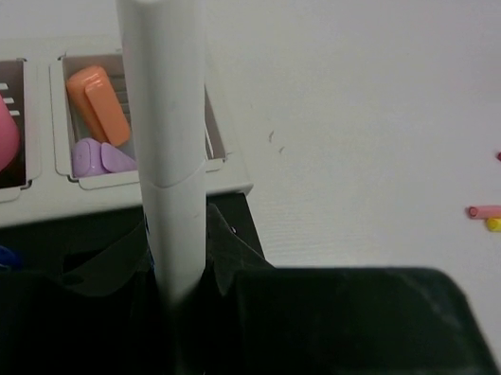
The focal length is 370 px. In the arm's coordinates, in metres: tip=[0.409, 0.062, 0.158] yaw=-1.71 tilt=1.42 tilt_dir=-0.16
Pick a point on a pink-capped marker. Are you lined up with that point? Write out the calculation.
Pink-capped marker: at (474, 211)
Where the gripper would land if lowered vertically: (166, 295)
Gap right in the image ≈ 0.289 m
Gap up in the image ≈ 0.081 m
Image right, in the arm's axes = (cos(yaw), sin(yaw)) = (cos(-1.71), sin(-1.71)) = (-0.139, -0.990)
Image up, in the arm's axes = (-sin(yaw), cos(yaw)) = (0.990, -0.139)
Move = gap right × image right + gap up × image up = 0.289 × (-0.139, -0.990) + 0.081 × (0.990, -0.139) = (0.040, -0.297) m
New position = tip + move = (0.409, 0.062) + (0.040, -0.297) = (0.449, -0.235) m
Distance to move = √(0.040² + (-0.297)²) = 0.300 m
Lined up (within 0.02 m)? 0.300 ≥ 0.02, so no
